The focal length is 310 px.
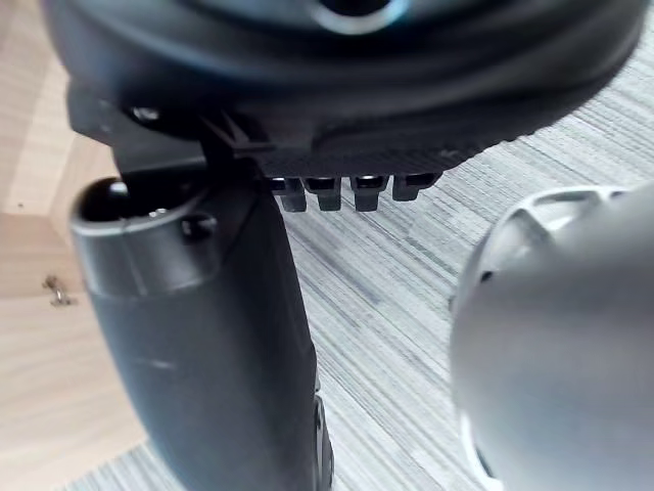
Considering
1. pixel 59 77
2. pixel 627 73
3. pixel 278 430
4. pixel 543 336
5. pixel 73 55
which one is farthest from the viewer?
pixel 59 77

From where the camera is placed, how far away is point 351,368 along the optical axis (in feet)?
2.055

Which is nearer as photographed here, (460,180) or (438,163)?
(438,163)

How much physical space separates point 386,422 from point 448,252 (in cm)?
34.8

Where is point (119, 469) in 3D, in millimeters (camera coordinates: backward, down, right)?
(-941, 680, -664)

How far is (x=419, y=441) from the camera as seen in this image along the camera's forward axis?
56.9 cm

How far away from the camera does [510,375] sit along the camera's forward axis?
4.29 inches

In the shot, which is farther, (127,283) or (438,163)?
(438,163)

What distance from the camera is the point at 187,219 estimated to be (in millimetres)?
46

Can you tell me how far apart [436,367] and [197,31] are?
2.003ft

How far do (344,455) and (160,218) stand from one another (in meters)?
0.723

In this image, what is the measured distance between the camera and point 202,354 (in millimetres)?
54

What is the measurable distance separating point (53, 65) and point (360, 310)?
84.5 cm

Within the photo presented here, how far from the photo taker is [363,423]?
0.614 meters

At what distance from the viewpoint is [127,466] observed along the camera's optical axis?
92.4 centimetres

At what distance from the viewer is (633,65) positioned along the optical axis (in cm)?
46.1

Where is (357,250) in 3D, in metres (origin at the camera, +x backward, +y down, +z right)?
(-0.628, 0.001, 0.049)

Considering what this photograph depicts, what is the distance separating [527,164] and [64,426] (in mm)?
1004

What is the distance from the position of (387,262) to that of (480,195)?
0.203 metres

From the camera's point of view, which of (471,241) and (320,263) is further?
(320,263)

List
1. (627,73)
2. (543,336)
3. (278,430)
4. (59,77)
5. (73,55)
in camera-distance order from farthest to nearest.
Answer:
1. (59,77)
2. (627,73)
3. (543,336)
4. (278,430)
5. (73,55)

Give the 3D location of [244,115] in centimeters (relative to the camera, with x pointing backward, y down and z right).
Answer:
(-5.0, -2.2, -1.4)

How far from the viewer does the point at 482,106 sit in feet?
0.167
